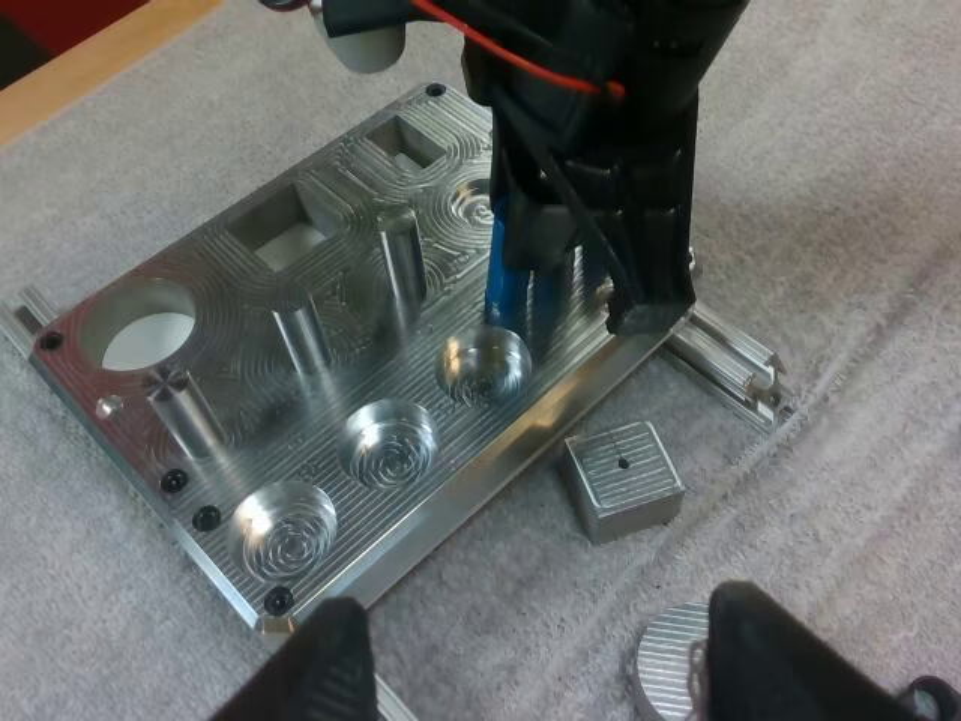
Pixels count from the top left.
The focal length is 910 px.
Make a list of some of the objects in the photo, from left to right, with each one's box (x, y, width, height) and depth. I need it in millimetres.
1. metal plate with holes: [5, 89, 659, 545]; 379 mm
2. metal cylinder peg: [147, 371, 78, 87]; 330 mm
3. metal cylinder peg: [273, 297, 60, 79]; 371 mm
4. metal cylinder peg: [378, 209, 48, 127]; 369 mm
5. metal cube: [565, 422, 120, 122]; 381 mm
6. metal plate with holes: [634, 602, 75, 119]; 341 mm

